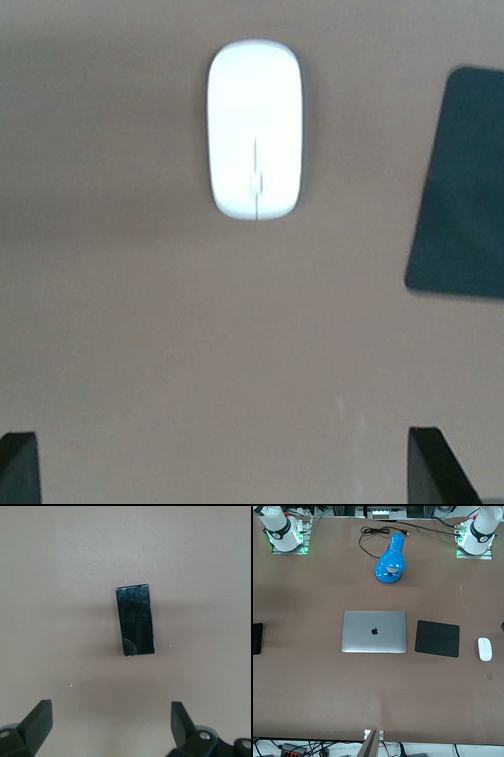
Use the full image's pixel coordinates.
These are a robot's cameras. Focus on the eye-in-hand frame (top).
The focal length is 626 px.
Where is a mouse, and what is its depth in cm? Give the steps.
Location: (257, 127)
Edge pixels: (255, 39), (255, 219)
Apparent size = 219 - 39 = 180 px
True size ≈ 11.6 cm
Depth = focal length · true size / apparent size = 626 · 11.6 / 180 = 40.3 cm
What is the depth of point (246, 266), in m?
0.441
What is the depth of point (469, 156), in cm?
41.4
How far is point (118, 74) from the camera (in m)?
0.393
